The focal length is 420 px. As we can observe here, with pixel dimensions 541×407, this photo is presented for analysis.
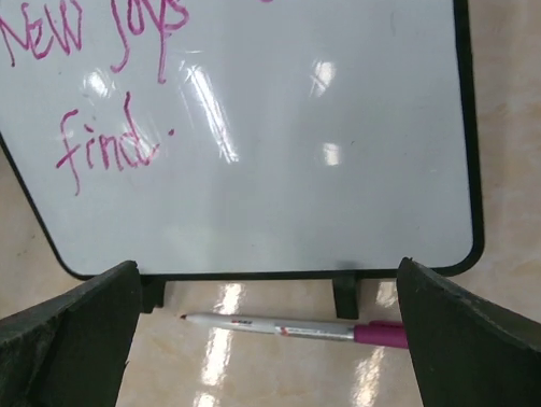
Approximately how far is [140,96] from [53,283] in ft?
0.728

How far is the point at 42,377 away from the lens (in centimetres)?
8.5

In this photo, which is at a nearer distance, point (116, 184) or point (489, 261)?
point (489, 261)

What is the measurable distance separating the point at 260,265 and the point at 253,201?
4.3 centimetres

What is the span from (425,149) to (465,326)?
0.120 metres

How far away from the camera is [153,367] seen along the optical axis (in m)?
0.312

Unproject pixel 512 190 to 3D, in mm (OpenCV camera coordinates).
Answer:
(137, -8, 233)

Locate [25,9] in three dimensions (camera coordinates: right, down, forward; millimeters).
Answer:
(-140, -111, 245)

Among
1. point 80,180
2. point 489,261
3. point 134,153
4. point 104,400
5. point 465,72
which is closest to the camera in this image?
point 104,400

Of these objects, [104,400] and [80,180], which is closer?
[104,400]

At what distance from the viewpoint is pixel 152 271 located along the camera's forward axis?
11.68 inches

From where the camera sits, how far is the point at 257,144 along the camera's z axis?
226 mm

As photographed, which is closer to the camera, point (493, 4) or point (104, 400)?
point (104, 400)

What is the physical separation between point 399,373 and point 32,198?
0.278m

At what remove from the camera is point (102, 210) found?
0.289 m

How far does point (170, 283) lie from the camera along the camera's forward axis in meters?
0.320

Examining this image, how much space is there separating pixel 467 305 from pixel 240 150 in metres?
0.155

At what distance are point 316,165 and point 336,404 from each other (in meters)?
0.146

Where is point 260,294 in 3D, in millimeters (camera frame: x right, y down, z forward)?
(-6, 62, 287)

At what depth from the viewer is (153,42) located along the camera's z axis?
0.224 meters

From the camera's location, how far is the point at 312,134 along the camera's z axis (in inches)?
8.41

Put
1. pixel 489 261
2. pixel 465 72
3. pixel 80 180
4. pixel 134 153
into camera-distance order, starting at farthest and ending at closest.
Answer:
pixel 80 180
pixel 134 153
pixel 489 261
pixel 465 72

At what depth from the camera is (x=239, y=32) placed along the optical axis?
206 mm
